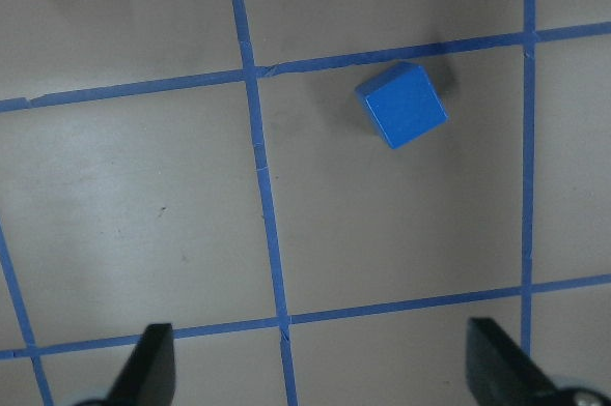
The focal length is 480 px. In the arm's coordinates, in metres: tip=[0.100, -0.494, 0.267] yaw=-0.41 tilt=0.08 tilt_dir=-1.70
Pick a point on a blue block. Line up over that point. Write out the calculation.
Blue block: pixel (399, 99)
Spot straight below the gripper: (288, 164)
Error right in the picture ≈ 0.083 m
Error up in the picture ≈ 0.059 m
Picture right, in the arm's axes = (cos(yaw), sin(yaw)) = (cos(-0.41), sin(-0.41)) = (0.917, -0.399)
Picture up, in the arm's axes = (-sin(yaw), cos(yaw)) = (0.399, 0.917)
Move = error right · picture right + error up · picture up = 0.083 · (0.917, -0.399) + 0.059 · (0.399, 0.917) = (0.100, 0.021) m
New position = tip + move = (0.100, -0.494) + (0.100, 0.021) = (0.200, -0.473) m
Distance to move = √(0.100² + 0.021²) = 0.102 m
Lined up before the move (within 0.02 m)? 0.102 ≥ 0.02, so no
